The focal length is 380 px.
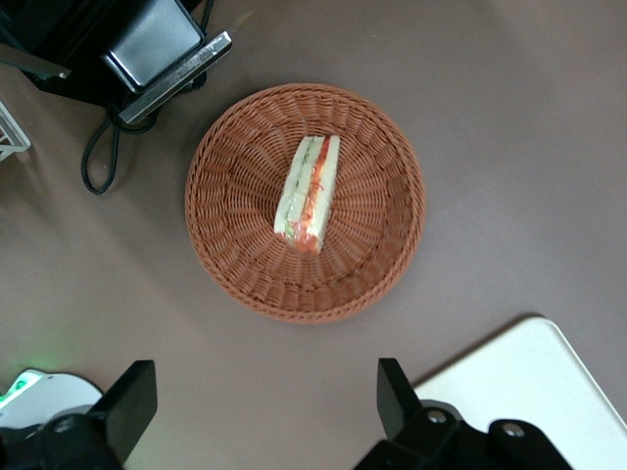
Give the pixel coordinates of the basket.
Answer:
[236, 246]

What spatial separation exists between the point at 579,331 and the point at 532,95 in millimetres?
328

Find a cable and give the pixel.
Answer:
(84, 166)

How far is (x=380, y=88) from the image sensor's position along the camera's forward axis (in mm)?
484

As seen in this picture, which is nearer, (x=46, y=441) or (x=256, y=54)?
(x=46, y=441)

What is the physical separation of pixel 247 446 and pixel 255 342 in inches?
7.08

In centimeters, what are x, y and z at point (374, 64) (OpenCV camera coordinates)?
(7.4, -22.3, 47.9)

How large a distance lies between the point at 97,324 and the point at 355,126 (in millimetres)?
477

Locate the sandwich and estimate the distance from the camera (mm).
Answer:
(309,192), 414 mm

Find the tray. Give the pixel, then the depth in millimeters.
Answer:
(529, 372), 540 millimeters

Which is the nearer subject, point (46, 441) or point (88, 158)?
point (46, 441)

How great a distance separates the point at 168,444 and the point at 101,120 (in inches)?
19.72

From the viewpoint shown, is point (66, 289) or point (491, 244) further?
point (66, 289)

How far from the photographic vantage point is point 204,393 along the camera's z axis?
583 mm

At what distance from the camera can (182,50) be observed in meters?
0.443

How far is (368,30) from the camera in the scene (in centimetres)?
47.2

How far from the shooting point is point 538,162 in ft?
1.601

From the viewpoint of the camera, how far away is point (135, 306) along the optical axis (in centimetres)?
56.4

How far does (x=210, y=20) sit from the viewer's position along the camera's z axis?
48.2 centimetres

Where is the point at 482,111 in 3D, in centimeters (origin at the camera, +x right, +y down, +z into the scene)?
(21.1, -16.4, 48.1)

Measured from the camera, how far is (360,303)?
0.481 m
